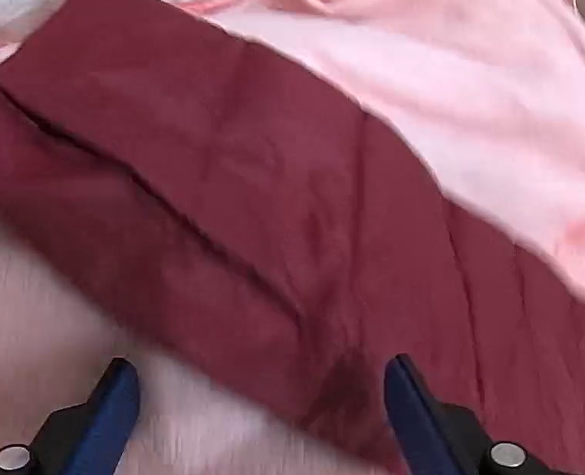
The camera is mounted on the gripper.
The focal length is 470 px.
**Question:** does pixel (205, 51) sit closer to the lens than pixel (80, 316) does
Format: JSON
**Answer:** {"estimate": false}

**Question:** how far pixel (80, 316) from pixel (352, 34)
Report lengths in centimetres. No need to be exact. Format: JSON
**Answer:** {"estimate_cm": 20}

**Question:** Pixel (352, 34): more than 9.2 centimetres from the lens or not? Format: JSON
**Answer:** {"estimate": true}

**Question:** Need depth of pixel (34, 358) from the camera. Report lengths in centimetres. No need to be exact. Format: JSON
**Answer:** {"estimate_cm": 9}

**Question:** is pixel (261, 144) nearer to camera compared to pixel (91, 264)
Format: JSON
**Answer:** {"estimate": false}

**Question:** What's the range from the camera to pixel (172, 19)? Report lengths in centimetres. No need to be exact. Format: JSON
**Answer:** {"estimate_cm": 15}

